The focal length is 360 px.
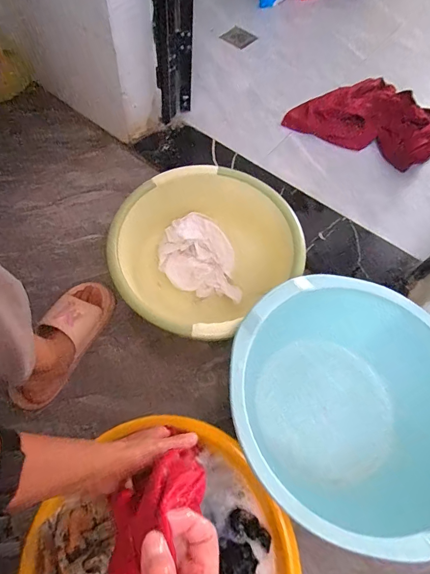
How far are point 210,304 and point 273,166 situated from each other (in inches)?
17.43

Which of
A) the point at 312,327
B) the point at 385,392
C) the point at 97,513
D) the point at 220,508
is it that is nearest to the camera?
the point at 97,513

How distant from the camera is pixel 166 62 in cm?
84.1

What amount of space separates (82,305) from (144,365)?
0.570 ft

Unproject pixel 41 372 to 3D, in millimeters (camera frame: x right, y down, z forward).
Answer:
(-287, 139, 592)

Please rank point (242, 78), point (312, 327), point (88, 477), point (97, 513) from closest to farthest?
point (88, 477)
point (97, 513)
point (312, 327)
point (242, 78)

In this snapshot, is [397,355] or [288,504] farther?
[397,355]

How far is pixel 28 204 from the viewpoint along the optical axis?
0.857m

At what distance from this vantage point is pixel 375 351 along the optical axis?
0.732 m

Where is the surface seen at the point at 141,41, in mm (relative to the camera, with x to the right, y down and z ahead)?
(-166, -552, 767)

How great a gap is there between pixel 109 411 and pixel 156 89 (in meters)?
0.770

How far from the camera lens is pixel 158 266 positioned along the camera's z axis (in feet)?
2.522

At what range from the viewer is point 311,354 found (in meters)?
0.770

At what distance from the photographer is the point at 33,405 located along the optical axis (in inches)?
25.83

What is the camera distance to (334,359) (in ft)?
2.490

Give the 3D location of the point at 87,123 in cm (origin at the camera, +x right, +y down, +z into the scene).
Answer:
(-34.6, -44.5, 93.5)

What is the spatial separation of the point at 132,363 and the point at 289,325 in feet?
1.095

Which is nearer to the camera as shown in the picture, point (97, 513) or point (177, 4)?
point (97, 513)

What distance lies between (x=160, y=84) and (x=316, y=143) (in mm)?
446

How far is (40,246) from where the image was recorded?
81.6cm

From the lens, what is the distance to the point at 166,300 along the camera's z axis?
0.782 m

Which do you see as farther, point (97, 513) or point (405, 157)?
point (405, 157)

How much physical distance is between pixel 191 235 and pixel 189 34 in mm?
499
